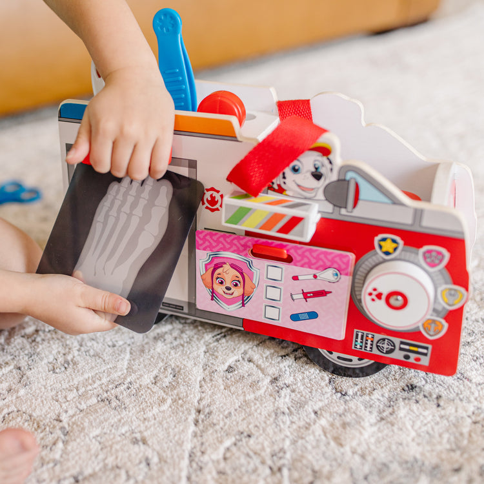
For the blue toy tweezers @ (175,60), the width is 23 mm.
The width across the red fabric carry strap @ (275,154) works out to 25 mm.
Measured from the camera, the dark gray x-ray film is 579 mm away.
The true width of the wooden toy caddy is 165 mm.
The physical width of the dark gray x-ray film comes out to 113 mm.
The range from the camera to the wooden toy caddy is 530 mm.
